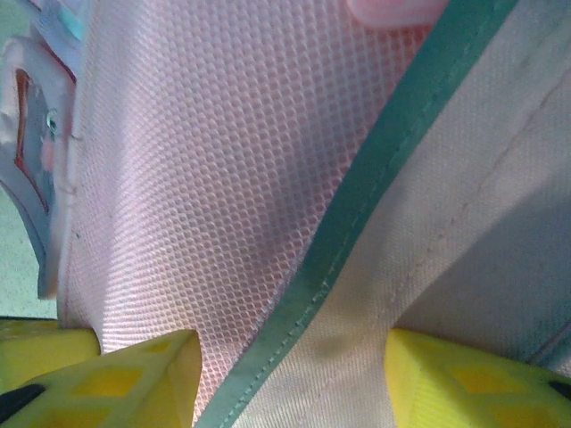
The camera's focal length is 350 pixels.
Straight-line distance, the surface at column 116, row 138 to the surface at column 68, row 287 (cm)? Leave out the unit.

7.8

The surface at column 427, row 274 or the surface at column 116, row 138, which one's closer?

surface at column 427, row 274

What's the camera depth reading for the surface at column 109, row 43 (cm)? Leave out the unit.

10.2

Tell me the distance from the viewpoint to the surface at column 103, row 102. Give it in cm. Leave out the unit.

11.0

